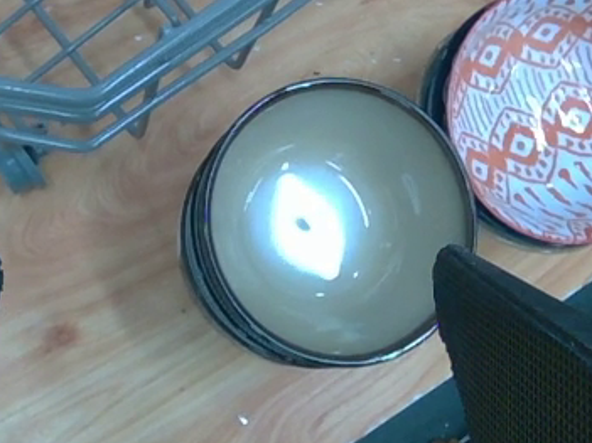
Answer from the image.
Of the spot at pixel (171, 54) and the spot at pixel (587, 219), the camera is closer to the spot at pixel (171, 54).
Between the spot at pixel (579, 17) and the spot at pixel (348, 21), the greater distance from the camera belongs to the spot at pixel (348, 21).
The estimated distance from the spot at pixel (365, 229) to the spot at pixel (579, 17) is fourteen centimetres.
